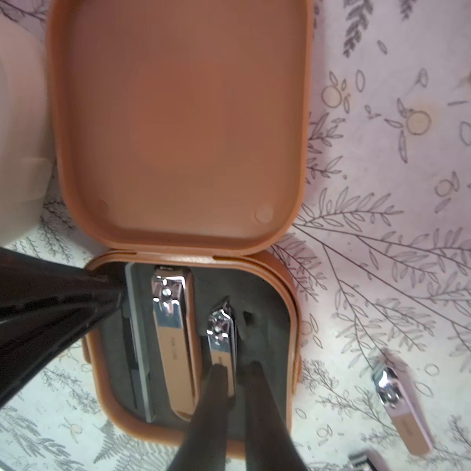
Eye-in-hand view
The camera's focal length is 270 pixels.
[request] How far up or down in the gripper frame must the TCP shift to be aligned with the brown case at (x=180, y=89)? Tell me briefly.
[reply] Offset is 88 mm up.
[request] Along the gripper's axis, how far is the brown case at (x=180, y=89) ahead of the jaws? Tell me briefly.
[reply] Around 59 mm to go.
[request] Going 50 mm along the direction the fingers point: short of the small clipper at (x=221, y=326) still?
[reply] No.
